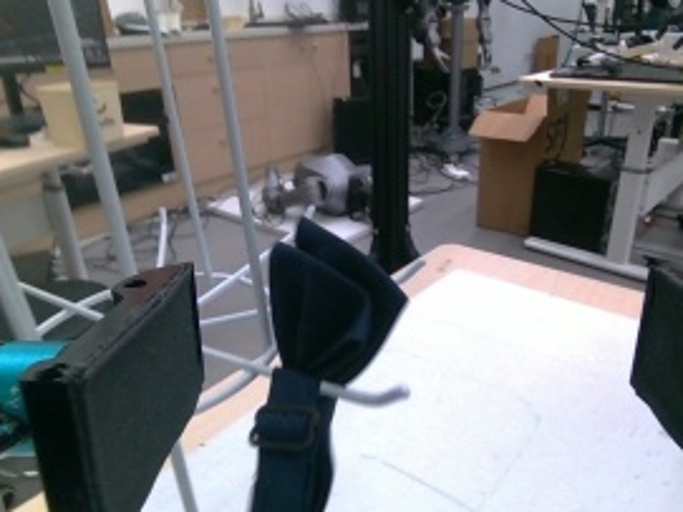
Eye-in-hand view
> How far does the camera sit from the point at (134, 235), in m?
~2.574 m
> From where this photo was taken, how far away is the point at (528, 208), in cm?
~227.1 cm
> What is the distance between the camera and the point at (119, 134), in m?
~1.506 m
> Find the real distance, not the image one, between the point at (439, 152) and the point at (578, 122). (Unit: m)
~1.235 m
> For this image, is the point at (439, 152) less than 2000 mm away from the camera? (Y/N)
N
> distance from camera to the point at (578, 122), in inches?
~92.4 in
